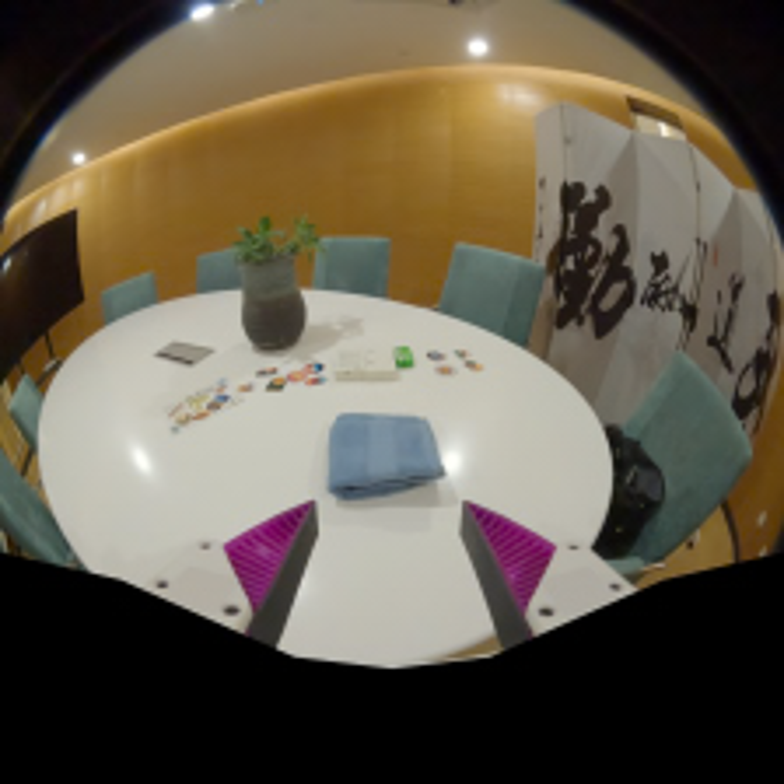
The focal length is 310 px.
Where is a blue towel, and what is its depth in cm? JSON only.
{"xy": [386, 453], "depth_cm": 47.9}
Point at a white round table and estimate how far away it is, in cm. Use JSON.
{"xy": [211, 491], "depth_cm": 45.0}
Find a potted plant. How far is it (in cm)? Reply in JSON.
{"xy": [274, 292], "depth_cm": 77.8}
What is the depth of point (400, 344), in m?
0.911
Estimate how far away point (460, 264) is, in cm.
140.7
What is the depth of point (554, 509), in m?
0.429
